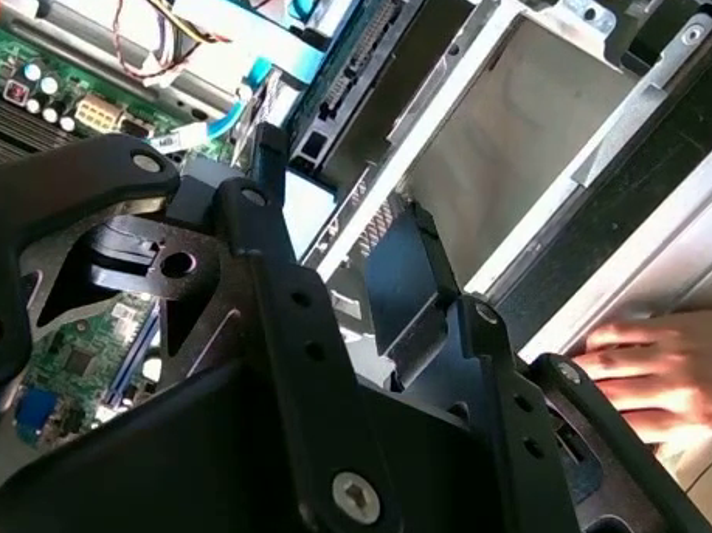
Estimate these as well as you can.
Of the spot at <695, 375> and the spot at <295, 113>, the one nearer the lens is the spot at <295, 113>.
Of the spot at <548, 65> and the spot at <566, 202>, the one nearer the lens is the spot at <566, 202>.
Of the spot at <452, 394> and the spot at <143, 488>, the one nearer the lens is the spot at <143, 488>.
In this image, the depth of the spot at <445, 56> is roughly 0.170 m.
A string stretched from the spot at <143, 488> to the spot at <548, 65> would measure 0.236 m.
